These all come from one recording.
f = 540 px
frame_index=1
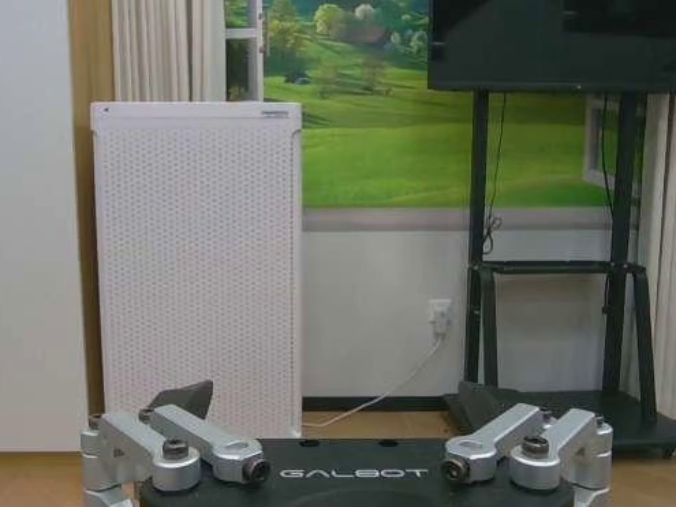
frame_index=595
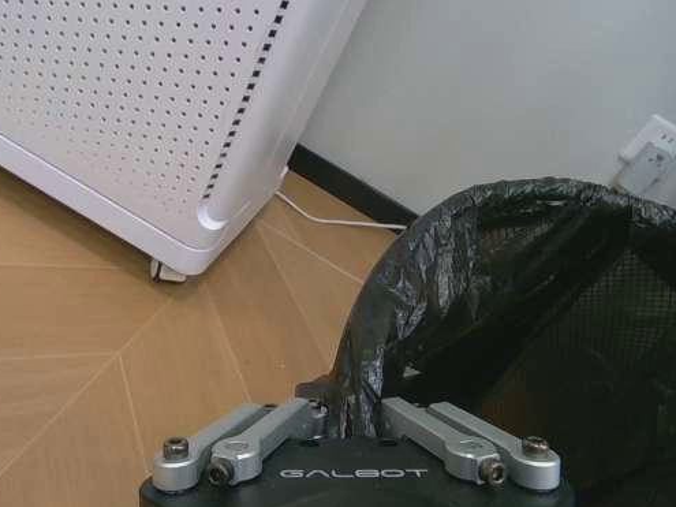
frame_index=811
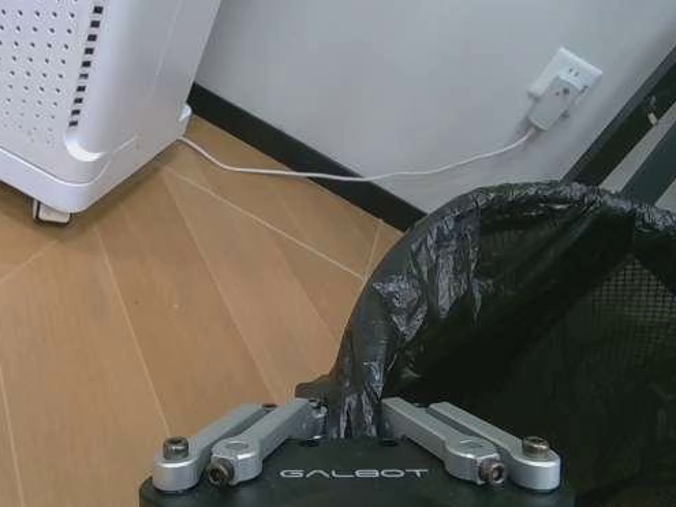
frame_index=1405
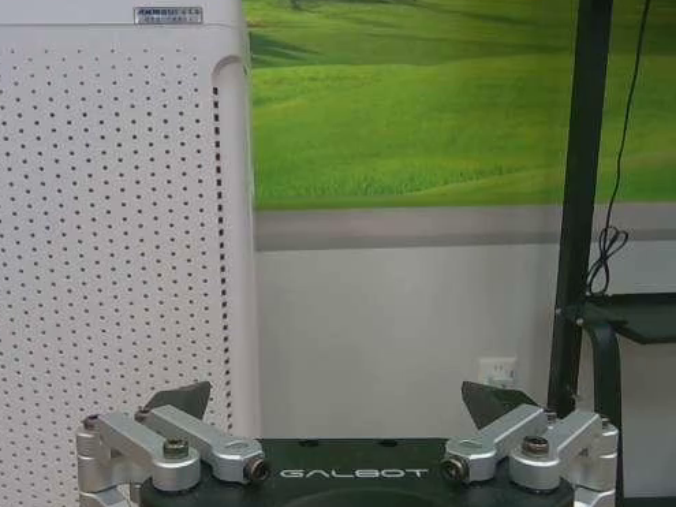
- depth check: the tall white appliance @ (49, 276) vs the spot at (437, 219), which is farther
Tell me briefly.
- the spot at (437, 219)
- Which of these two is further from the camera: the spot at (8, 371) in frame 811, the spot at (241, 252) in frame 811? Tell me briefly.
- Farther: the spot at (241, 252) in frame 811
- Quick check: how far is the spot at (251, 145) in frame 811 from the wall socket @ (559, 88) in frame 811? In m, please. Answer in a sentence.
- It's about 0.56 m.
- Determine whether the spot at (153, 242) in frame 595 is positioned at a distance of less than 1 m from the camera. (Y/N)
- Y
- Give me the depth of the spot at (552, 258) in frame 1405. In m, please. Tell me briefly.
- Looks like 1.17 m.
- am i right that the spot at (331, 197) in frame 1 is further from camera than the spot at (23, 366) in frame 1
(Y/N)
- Y
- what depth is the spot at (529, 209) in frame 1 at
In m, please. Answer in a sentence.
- That's 1.98 m.
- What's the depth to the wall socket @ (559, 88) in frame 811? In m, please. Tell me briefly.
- 0.91 m from the camera.
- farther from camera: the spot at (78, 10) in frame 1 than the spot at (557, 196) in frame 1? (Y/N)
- N
